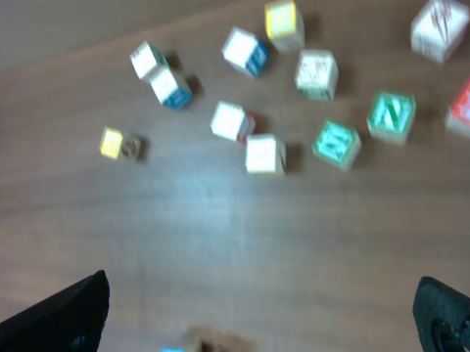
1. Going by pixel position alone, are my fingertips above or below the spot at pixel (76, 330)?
above
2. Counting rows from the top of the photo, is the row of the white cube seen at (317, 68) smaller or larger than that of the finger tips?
smaller
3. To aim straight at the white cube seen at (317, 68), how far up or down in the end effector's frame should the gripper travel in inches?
1.6 up
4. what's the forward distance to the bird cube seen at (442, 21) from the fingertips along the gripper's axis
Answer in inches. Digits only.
8.1
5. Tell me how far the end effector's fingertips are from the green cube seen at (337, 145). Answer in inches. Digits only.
7.8
